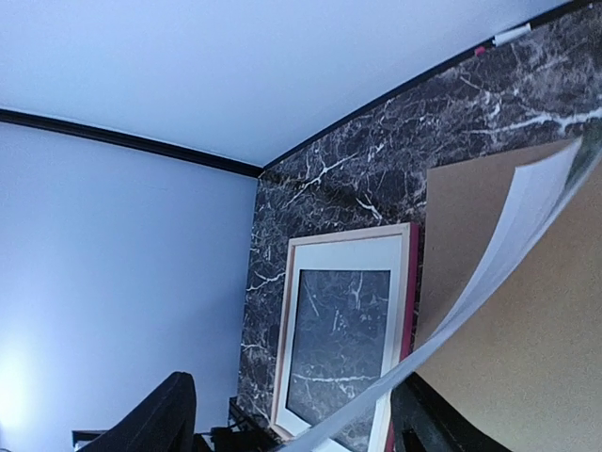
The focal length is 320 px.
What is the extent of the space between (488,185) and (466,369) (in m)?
0.220

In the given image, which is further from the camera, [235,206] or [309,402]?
[235,206]

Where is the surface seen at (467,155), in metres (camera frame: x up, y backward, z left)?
(0.092, -0.371, -0.229)

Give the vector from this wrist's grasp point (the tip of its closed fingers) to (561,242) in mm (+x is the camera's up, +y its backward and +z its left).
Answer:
(36, -154, -272)

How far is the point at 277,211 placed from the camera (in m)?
0.830

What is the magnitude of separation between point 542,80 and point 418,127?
20.8cm

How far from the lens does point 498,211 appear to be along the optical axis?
1.052ft

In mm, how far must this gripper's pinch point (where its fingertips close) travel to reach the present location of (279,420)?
645

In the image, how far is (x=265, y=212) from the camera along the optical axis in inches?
34.96

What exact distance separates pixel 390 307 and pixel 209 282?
0.609 metres

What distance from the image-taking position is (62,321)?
27.05 inches

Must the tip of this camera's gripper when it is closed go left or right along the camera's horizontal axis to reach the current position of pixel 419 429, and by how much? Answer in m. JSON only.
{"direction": "right", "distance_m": 0.035}

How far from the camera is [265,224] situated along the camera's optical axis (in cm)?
87.4

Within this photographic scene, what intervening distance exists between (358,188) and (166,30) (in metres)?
0.428

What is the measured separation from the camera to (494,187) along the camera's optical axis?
0.329 metres

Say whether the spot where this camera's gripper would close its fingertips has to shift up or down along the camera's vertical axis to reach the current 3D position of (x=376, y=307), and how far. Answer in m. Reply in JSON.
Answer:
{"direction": "down", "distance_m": 0.071}

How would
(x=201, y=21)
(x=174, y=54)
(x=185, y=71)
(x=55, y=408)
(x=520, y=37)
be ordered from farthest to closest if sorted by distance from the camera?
(x=55, y=408)
(x=185, y=71)
(x=174, y=54)
(x=201, y=21)
(x=520, y=37)

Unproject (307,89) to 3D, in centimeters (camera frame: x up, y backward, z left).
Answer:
(25.9, -57.3, -2.8)

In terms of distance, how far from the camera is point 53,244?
27.54 inches

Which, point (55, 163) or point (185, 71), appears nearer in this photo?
point (185, 71)

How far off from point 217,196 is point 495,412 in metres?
0.881

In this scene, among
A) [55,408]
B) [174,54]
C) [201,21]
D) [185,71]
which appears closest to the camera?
[201,21]

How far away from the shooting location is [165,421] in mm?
71

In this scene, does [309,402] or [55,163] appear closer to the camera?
[309,402]

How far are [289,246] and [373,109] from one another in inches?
13.35

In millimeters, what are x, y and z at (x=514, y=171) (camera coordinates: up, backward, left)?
(63, -308, -255)

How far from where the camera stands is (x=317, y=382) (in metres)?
0.556
